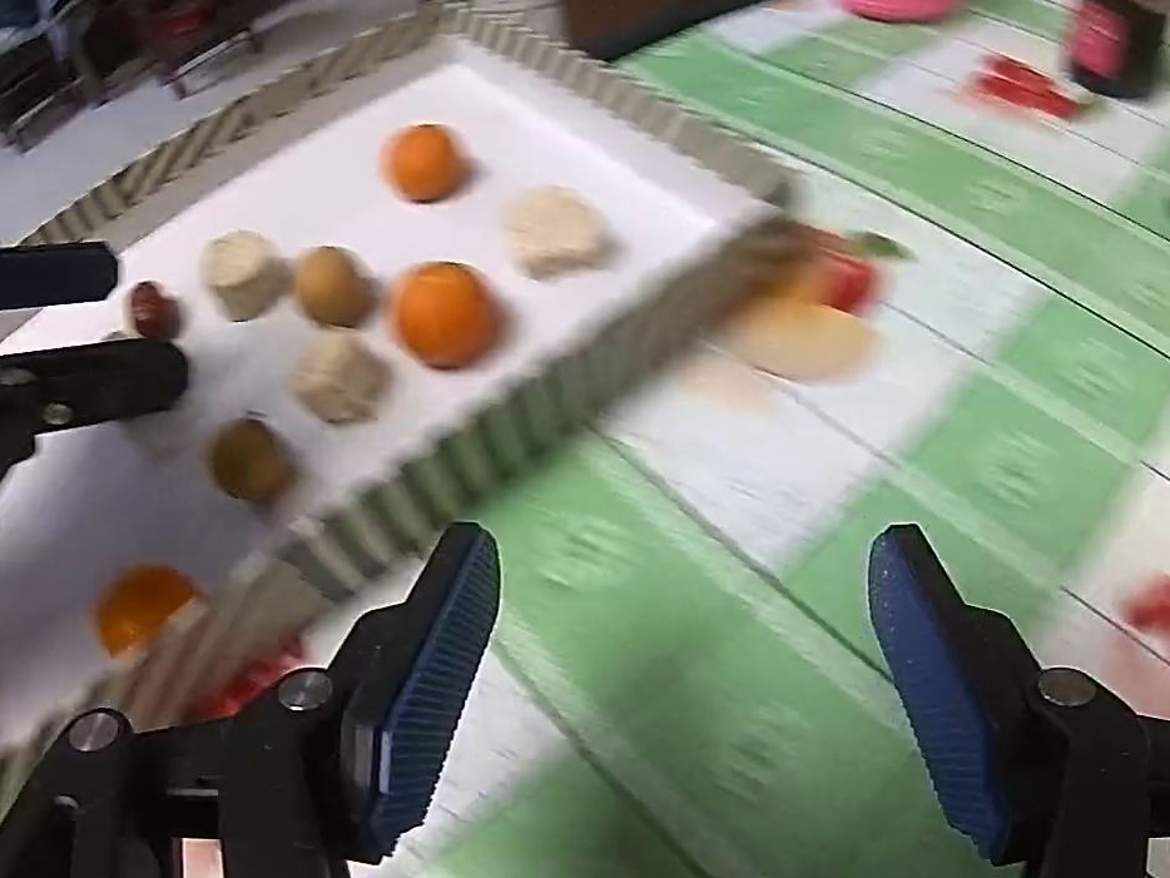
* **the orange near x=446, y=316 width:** 3.2 centimetres
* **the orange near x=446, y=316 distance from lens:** 21.7 centimetres
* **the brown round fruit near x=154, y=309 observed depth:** 23.9 centimetres
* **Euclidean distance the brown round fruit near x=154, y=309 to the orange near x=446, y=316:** 13.0 centimetres
